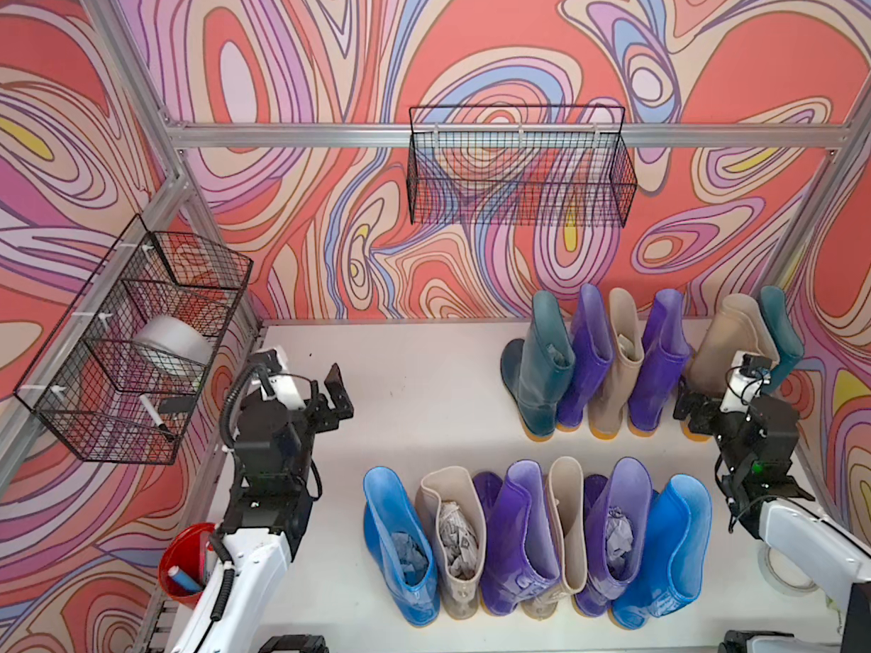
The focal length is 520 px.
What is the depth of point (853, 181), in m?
0.93
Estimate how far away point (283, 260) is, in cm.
112.6
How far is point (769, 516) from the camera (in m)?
0.62
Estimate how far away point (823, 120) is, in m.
0.92
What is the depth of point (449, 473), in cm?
67.9
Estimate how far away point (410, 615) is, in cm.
77.8
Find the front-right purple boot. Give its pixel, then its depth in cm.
(616, 507), 75.4 cm
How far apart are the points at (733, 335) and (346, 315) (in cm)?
83.9
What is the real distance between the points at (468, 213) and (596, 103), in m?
0.31
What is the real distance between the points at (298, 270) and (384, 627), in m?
0.75
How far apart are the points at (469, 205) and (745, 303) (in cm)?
54.3
